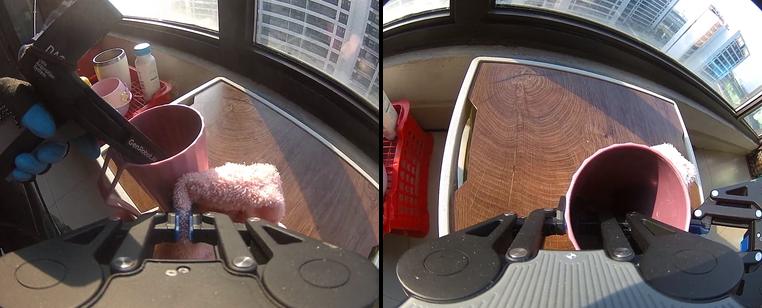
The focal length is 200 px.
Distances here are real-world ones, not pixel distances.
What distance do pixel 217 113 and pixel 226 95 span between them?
0.160ft

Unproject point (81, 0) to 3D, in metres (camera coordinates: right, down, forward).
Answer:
(-0.063, -0.092, 0.082)

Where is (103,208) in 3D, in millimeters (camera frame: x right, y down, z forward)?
(-223, 142, 482)

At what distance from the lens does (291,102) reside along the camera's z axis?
13.36 inches

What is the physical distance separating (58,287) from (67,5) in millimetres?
1236

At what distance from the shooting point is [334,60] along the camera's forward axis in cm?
27.1

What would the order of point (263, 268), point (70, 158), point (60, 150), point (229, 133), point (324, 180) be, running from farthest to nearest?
1. point (70, 158)
2. point (229, 133)
3. point (324, 180)
4. point (60, 150)
5. point (263, 268)

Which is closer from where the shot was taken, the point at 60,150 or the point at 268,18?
the point at 60,150

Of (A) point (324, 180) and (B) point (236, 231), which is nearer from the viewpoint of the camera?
(B) point (236, 231)

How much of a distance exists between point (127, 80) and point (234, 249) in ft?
1.73

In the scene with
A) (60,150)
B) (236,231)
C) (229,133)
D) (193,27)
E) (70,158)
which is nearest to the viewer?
(236,231)

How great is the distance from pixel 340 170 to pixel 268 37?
0.964 ft

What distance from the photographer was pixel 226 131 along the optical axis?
28.6cm

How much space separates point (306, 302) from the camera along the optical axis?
0.112 ft

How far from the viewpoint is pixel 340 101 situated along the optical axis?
0.27m

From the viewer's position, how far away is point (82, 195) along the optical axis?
19.99 inches

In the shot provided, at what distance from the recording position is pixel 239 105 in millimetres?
320

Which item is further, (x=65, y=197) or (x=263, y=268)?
(x=65, y=197)

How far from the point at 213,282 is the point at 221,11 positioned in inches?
17.58

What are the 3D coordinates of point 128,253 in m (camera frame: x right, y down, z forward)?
(-0.020, 0.033, 0.060)

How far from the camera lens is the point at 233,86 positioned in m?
0.35

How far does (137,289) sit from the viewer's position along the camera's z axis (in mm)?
44

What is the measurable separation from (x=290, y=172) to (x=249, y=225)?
186 mm
